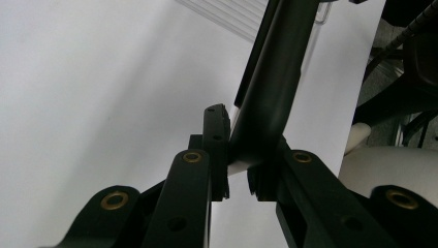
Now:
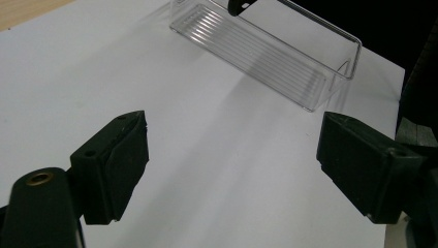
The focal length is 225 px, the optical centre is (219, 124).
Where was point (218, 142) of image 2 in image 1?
[174, 111]
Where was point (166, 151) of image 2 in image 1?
[117, 133]
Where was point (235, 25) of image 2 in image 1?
out of view
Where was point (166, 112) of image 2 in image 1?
[108, 84]
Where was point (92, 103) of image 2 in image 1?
[7, 88]
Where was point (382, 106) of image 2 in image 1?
[358, 37]
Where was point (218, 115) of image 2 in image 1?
[171, 77]
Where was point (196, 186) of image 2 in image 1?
[156, 166]
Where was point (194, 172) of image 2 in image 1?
[152, 151]
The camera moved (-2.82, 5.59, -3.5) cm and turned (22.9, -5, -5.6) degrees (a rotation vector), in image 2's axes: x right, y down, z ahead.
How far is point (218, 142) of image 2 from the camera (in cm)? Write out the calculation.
Match in image 1: (174, 111)
Lens distortion: small
Corrected for the turn = (174, 111) rotated by (-22.9, 5, 5.6) degrees = (189, 200)
Disparity in y = 200 − 142 = 58 px
Pixels from centre = 200 − 124 = 76 px
Depth = (focal length × move down − pixels from centre × move ahead) / disparity = (225 × 5.59 − 76 × (-3.5)) / 58 = (1257.75 − (-266)) / 58 = 1523.75 / 58 = 26.3 cm
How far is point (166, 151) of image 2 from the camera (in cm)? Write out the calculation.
Match in image 1: (117, 133)
Lens distortion: small
Corrected for the turn = (117, 133) rotated by (-22.9, 5, 5.6) degrees = (127, 217)
Disparity in y = 217 − 151 = 66 px
Pixels from centre = 217 − 124 = 93 px
Depth = (focal length × move down − pixels from centre × move ahead) / disparity = (225 × 5.59 − 93 × (-3.5)) / 66 = (1257.75 − (-325.5)) / 66 = 1583.25 / 66 = 24.0 cm
